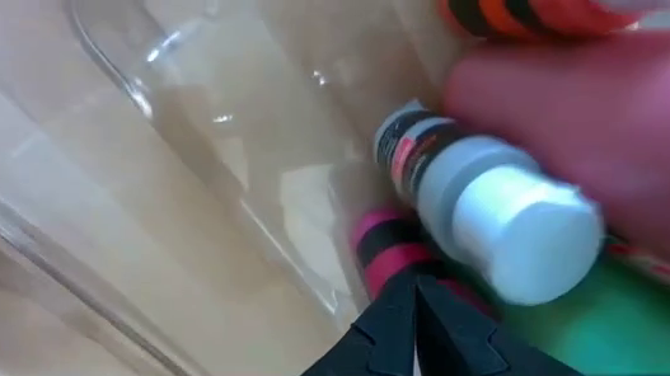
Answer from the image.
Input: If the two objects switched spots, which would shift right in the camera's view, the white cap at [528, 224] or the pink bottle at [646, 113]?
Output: the white cap
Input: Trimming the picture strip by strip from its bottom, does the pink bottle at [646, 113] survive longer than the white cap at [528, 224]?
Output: yes
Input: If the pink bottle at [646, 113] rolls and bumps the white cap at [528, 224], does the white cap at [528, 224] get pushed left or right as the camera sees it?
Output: left
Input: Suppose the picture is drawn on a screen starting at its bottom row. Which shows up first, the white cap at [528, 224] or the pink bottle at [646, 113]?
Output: the white cap
